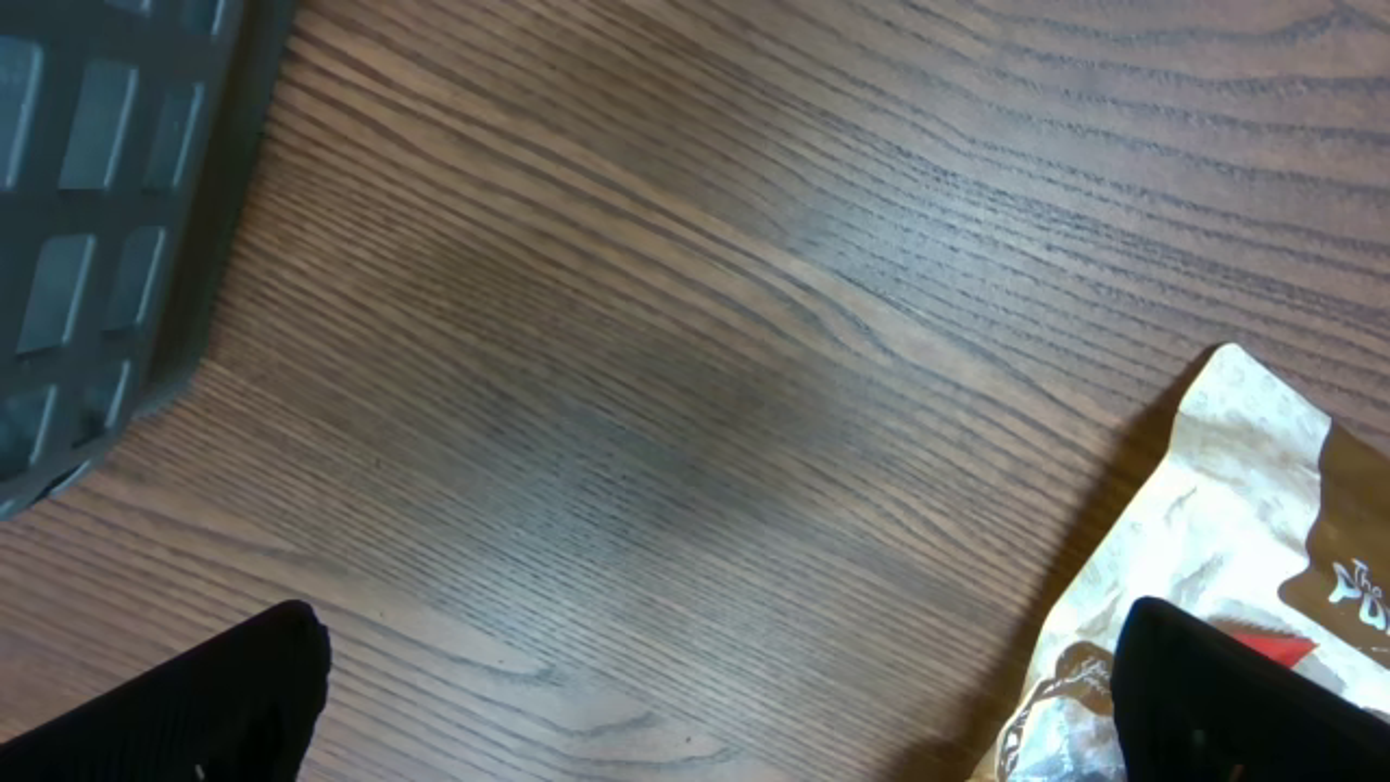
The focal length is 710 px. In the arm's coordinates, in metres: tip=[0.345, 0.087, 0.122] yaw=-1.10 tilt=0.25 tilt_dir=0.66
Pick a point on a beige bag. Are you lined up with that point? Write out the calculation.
Beige bag: at (1247, 539)
Spot straight below the gripper: (715, 418)
Gap right in the picture ≈ 0.146 m
Gap up in the picture ≈ -0.024 m
Picture right, in the arm's axes = (cos(yaw), sin(yaw)) = (cos(-1.10), sin(-1.10)) = (0.454, -0.891)
Picture up, in the arm's axes = (-sin(yaw), cos(yaw)) = (0.891, 0.454)
Move = gap right × picture right + gap up × picture up = 0.146 × (0.454, -0.891) + (-0.024) × (0.891, 0.454) = (0.045, -0.141) m
Target = tip + move = (0.345, 0.087) + (0.045, -0.141) = (0.390, -0.054) m
Length of the move = √(0.045² + (-0.141)²) = 0.148 m
Lined up (within 0.02 m)? 0.148 ≥ 0.02, so no
